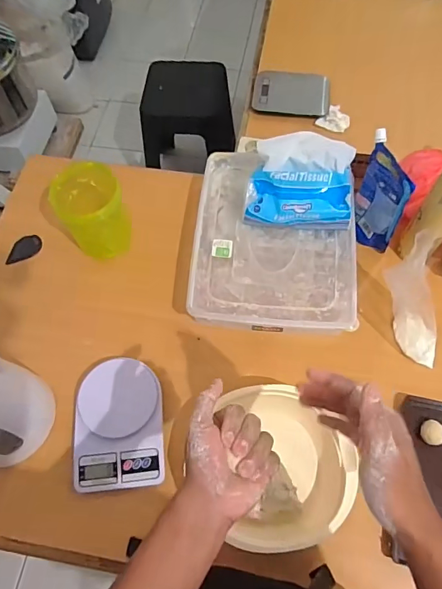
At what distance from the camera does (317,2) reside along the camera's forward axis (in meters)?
1.181

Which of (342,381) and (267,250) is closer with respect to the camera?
(342,381)

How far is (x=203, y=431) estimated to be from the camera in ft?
1.311

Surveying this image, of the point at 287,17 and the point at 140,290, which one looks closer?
the point at 140,290

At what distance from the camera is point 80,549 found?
26.39 inches

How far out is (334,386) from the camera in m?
0.384

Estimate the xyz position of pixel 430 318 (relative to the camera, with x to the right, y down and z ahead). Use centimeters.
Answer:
(34.8, 4.0, 71.5)

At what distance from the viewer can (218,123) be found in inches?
58.87

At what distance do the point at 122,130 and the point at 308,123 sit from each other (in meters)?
1.286

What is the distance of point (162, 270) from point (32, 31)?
56.39 inches

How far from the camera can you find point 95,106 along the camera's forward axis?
197.0 centimetres

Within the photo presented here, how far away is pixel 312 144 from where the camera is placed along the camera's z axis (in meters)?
0.748

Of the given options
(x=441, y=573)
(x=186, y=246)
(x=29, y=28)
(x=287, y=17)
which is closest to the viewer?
(x=441, y=573)

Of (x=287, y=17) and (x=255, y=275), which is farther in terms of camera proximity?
(x=287, y=17)

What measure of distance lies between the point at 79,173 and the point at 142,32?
1819 millimetres

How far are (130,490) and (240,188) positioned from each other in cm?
56.4

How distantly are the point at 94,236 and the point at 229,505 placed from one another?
538 millimetres

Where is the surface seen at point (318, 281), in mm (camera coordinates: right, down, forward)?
(167, -21, 736)

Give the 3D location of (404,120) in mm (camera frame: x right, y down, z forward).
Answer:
(429, -407, 1006)

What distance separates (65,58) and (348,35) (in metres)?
1.256

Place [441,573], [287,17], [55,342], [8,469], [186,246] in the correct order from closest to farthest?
[441,573] < [8,469] < [55,342] < [186,246] < [287,17]

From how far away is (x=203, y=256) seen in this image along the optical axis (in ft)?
2.487

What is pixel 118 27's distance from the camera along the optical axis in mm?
2168
